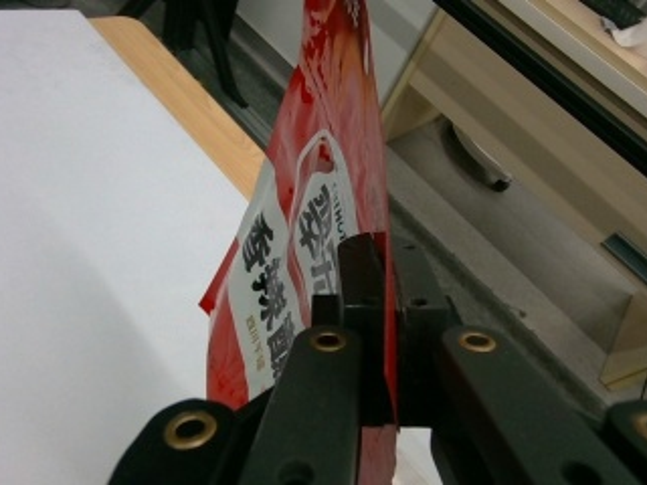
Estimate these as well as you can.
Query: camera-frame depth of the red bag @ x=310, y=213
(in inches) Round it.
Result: ~6 inches
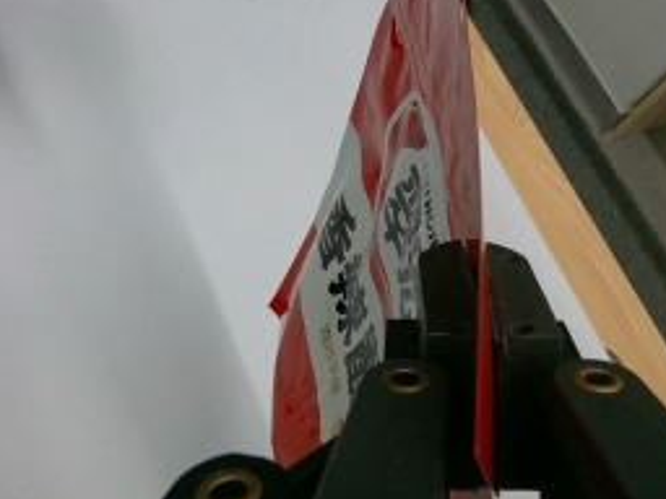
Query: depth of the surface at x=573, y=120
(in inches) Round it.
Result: ~58 inches
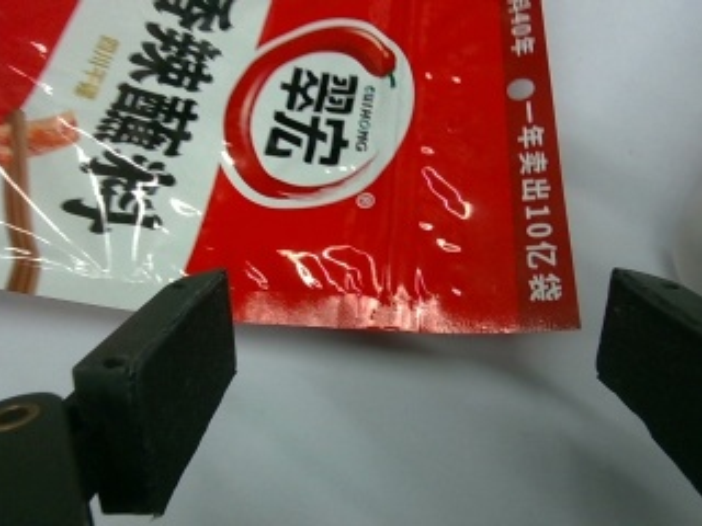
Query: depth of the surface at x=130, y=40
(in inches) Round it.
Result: ~7 inches
